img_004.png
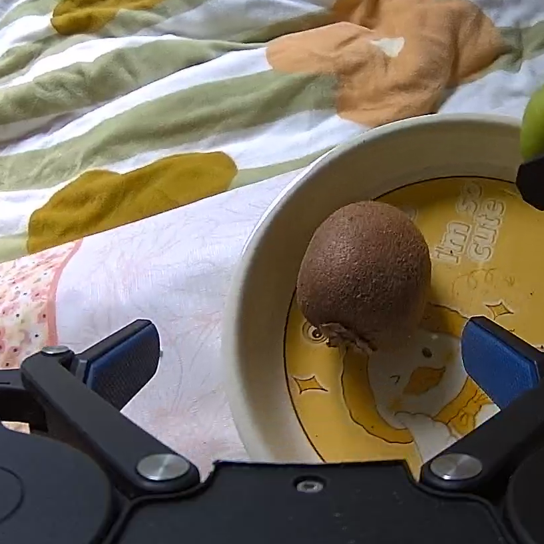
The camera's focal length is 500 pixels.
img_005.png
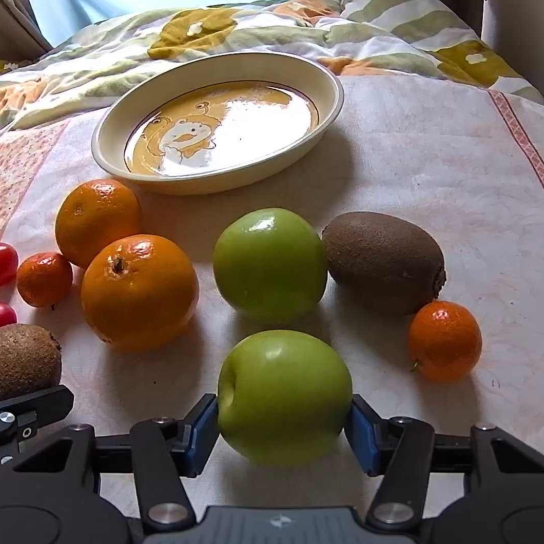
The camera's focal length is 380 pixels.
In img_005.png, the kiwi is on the right.
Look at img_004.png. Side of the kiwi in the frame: right.
